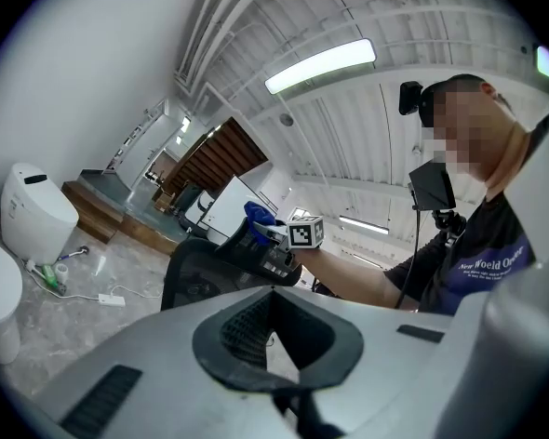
**Question:** For the point at x=299, y=142 and the cloth at x=257, y=213, which is farther from the camera?
a: the point at x=299, y=142
b: the cloth at x=257, y=213
**Answer:** a

**Question:** What's the difference between how far the point at x=181, y=121 is and how far the point at x=168, y=227 is from the camera?
a: 2.8 ft
b: 1.5 ft
c: 0.5 ft
d: 0.8 ft
**Answer:** a

**Question:** In this picture, how far from the camera is the point at x=390, y=243?
a: 4.7 ft
b: 2.2 ft
c: 21.3 ft
d: 10.0 ft
**Answer:** d

**Question:** How far is the cloth at x=257, y=213 to the point at x=299, y=142?
a: 1.0 ft
b: 2.1 ft
c: 8.2 ft
d: 4.1 ft
**Answer:** c

**Question:** What's the distance from my viewpoint to the point at x=151, y=155?
a: 3.8 ft
b: 8.2 ft
c: 17.6 ft
**Answer:** b

